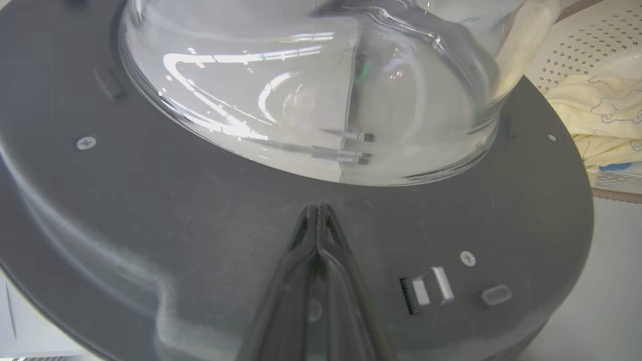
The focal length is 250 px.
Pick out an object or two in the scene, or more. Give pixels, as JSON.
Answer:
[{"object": "small latch", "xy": [428, 295]}]

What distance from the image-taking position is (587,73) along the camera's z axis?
1.115 ft
